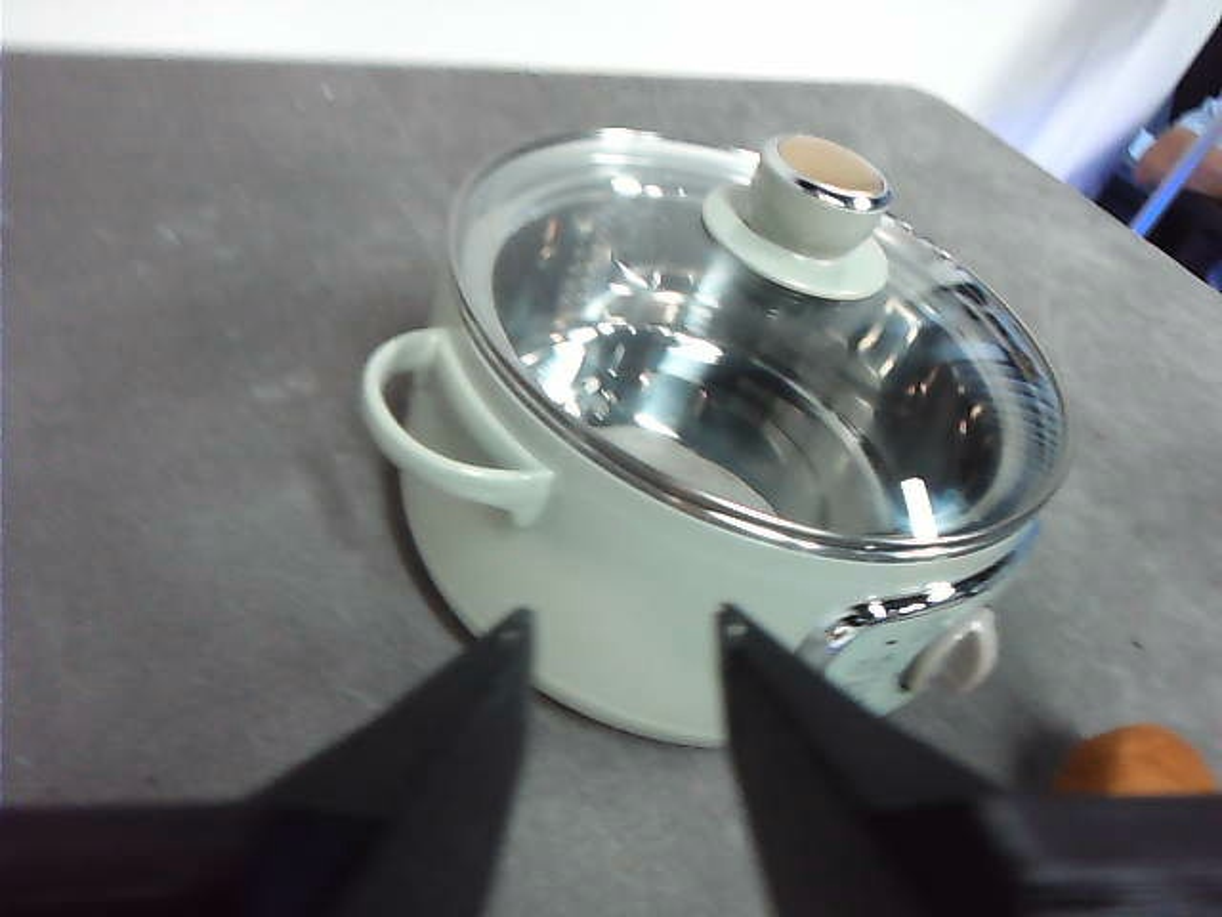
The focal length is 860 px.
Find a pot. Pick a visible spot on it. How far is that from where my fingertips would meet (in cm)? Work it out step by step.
Where the fingertips would meet: at (624, 634), depth ~ 13.3 cm
Pot: at (707, 386), depth ~ 45.4 cm
Forward = object depth - fingertip depth = 45.4 - 13.3 = 32.1 cm
Right of the fingertips ~ 4.3 cm
Down from the fingertips ~ -6.5 cm
Straight-line distance = sqrt(forward**2 + right**2 + down**2) = sqrt(32.1**2 + 4.3**2 + (-6.5)**2) = 33.0 cm
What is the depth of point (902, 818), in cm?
6.9
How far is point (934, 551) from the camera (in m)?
0.259
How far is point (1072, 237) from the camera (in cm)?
85.6
